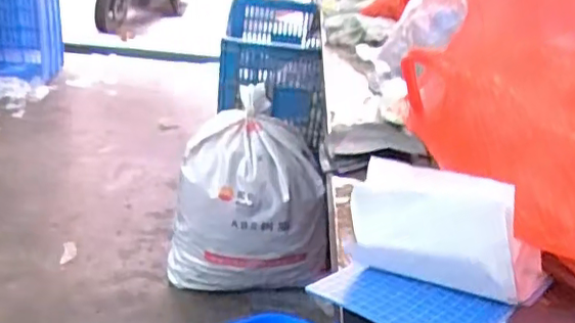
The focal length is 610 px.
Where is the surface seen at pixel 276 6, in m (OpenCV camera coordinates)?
(-0.036, -0.523, 2.071)

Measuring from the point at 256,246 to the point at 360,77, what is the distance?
2.018ft

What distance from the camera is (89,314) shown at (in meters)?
1.590

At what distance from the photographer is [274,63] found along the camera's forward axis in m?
1.671

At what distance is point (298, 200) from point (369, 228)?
0.966m

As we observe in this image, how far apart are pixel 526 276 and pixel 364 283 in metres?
0.137

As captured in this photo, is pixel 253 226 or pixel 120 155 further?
pixel 120 155

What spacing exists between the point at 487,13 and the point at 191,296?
1.063m

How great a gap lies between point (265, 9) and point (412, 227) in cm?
170.7

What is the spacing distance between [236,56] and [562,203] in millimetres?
1229

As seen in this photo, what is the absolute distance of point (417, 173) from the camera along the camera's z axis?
0.487 m

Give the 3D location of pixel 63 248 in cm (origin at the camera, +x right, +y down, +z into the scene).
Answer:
(-64.7, 25.3, 177.7)

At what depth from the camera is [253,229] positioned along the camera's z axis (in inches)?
59.14

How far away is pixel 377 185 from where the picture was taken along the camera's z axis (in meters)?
0.512

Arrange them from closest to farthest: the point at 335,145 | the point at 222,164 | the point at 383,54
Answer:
the point at 335,145, the point at 383,54, the point at 222,164

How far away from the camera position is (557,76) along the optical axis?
0.515 meters

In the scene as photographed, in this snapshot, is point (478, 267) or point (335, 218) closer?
point (478, 267)

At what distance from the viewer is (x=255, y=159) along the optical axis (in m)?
1.442

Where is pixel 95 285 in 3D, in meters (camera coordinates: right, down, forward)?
(-0.532, 0.345, 1.703)

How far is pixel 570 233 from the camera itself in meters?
0.470

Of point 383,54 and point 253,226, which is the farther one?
point 253,226

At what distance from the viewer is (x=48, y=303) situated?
163.1 cm

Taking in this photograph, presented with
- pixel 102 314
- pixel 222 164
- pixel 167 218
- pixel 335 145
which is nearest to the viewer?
pixel 335 145
